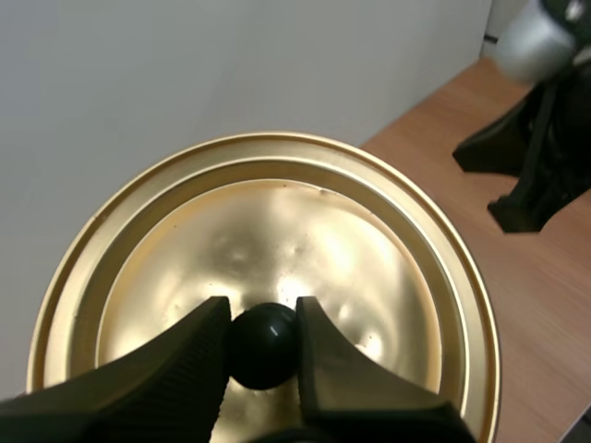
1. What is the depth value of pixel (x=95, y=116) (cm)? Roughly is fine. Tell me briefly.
Close to 31 cm.
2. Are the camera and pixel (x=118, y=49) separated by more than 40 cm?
no
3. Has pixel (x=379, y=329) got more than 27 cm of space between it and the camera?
no
